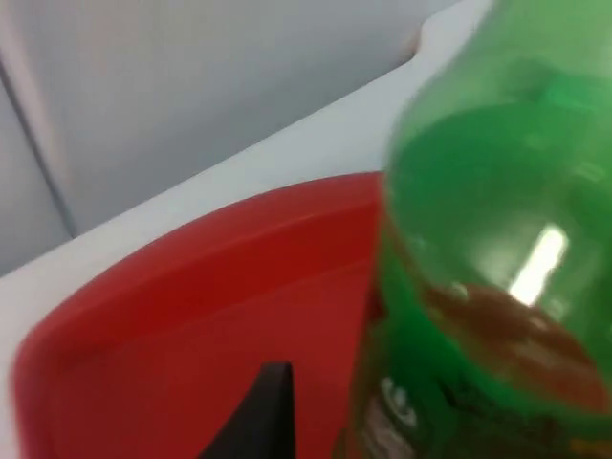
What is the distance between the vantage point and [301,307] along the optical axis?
258 mm

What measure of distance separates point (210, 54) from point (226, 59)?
0.040 ft

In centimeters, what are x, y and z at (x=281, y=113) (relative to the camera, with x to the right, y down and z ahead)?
(-1.8, -8.2, 38.1)

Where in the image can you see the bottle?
(497, 240)

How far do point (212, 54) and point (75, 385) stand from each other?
0.183m

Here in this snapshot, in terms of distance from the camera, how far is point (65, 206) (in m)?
0.298

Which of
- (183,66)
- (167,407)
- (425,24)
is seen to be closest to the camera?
(167,407)

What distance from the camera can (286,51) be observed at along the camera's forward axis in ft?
1.162

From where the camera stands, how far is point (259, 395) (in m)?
0.099

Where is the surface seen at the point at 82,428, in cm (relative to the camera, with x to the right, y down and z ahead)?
(-8.2, 6.8, 21.4)

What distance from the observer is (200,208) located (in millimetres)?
297

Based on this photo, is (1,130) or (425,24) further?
(425,24)

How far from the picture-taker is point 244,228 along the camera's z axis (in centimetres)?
25.3

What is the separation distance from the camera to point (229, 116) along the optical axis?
0.349 meters

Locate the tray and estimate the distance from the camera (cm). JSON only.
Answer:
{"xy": [191, 316], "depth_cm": 24.8}

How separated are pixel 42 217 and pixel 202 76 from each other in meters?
0.110

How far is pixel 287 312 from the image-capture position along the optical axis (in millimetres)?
256

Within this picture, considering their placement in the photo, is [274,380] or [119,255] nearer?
[274,380]

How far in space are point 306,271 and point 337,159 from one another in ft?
0.279
